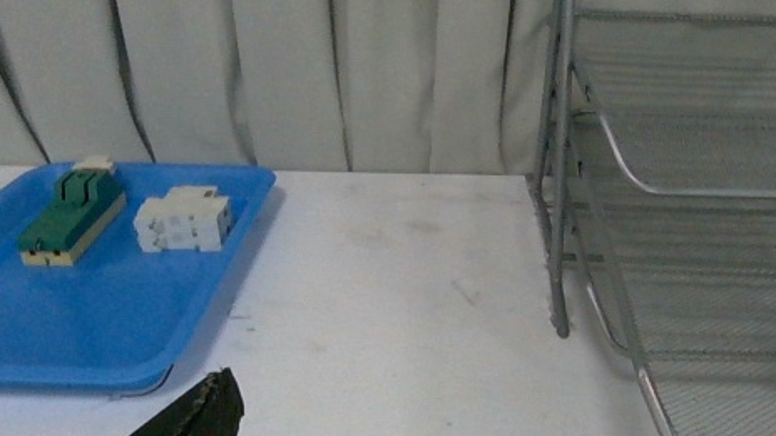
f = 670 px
What's the white terminal block's width?
[A] 3 in
[B] 2 in
[C] 1 in
[A] 3 in
Can you tell how far the white terminal block is from the camera?
[A] 77 in
[B] 43 in
[C] 24 in
[C] 24 in
The green-and-cream flat component — depth?
[A] 49 in
[B] 25 in
[B] 25 in
